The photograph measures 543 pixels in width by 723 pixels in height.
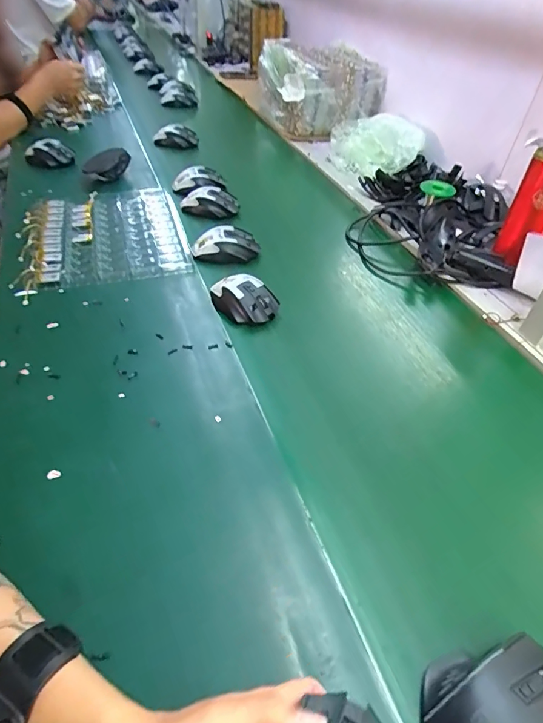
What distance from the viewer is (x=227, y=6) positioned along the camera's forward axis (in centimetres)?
181.7

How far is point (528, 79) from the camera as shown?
108.8 centimetres

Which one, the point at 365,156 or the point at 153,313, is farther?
the point at 365,156

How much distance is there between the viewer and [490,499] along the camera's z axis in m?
0.848

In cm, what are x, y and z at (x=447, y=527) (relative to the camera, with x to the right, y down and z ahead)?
(36.3, 34.3, 88.7)

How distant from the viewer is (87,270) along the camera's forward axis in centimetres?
67.9

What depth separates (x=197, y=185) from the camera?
89.6 centimetres

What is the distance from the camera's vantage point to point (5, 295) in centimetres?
62.9

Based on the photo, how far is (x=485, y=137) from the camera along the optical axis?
3.913ft

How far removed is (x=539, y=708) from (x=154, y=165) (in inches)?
46.09

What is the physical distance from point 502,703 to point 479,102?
1.344 m

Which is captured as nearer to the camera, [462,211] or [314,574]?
[314,574]

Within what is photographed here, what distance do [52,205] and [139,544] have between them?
2.199ft

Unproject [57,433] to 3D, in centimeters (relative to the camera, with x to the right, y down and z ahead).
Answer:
(-23.0, 7.7, 46.3)

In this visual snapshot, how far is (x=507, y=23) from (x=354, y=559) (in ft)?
4.389

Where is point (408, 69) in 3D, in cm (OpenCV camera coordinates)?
(37.7, -80.5, 118.5)

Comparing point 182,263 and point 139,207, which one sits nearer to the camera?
point 182,263

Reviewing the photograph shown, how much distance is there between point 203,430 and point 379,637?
692 mm

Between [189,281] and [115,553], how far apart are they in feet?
1.392

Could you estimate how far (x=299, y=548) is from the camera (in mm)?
402

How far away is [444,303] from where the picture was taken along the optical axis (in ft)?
2.470

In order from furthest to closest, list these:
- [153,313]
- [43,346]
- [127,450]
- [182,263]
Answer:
[182,263] → [153,313] → [43,346] → [127,450]

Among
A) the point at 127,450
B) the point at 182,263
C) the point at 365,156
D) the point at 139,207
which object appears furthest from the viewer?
the point at 365,156
